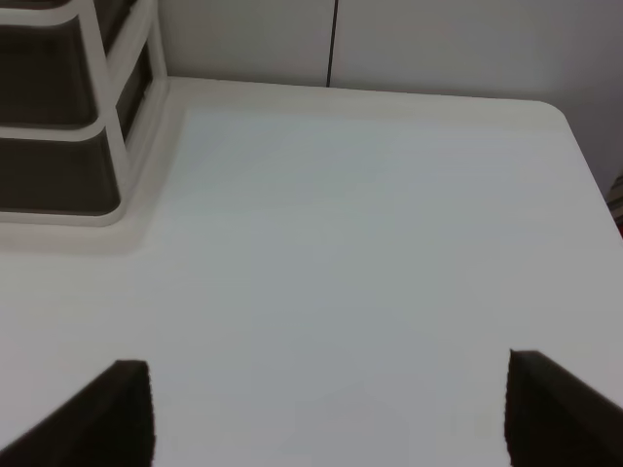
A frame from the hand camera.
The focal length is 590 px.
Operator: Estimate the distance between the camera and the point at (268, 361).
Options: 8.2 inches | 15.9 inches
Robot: 15.9 inches
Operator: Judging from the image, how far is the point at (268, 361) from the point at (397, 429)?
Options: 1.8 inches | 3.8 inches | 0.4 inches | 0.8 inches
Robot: 3.8 inches
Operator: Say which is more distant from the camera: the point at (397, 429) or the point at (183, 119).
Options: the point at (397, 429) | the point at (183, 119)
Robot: the point at (183, 119)
